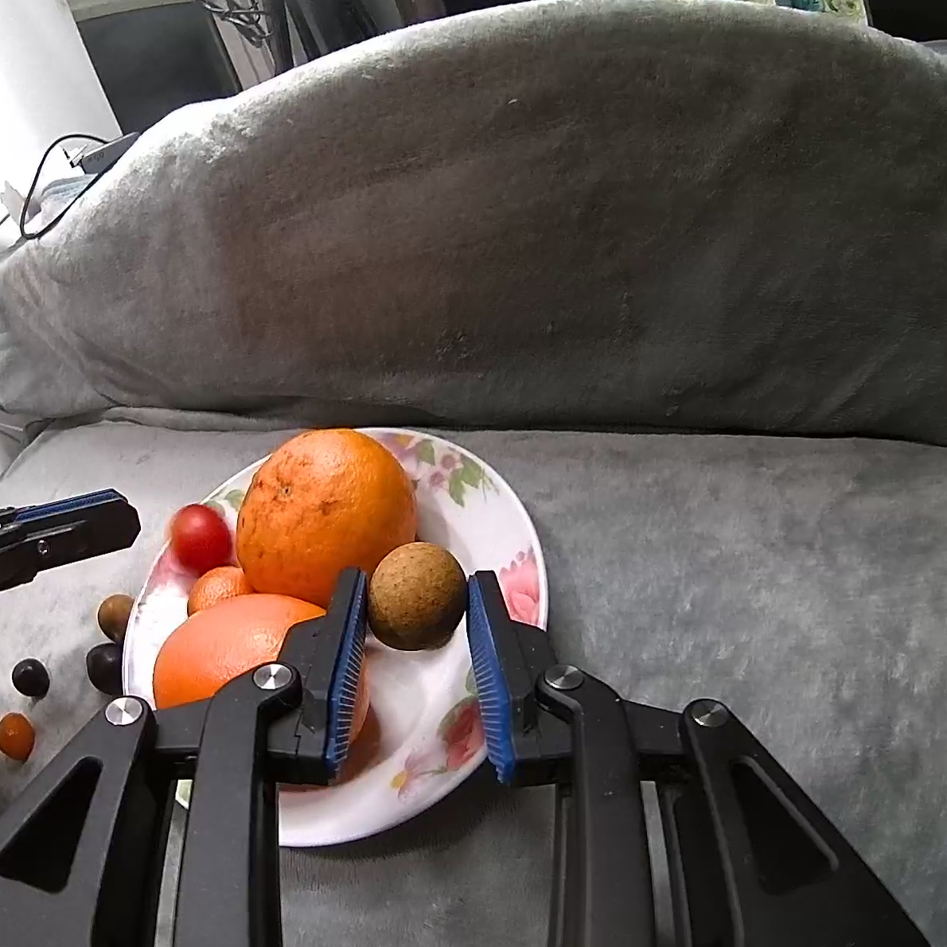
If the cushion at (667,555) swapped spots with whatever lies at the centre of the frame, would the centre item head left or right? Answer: Right
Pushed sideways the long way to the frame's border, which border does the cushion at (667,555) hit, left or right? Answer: Left
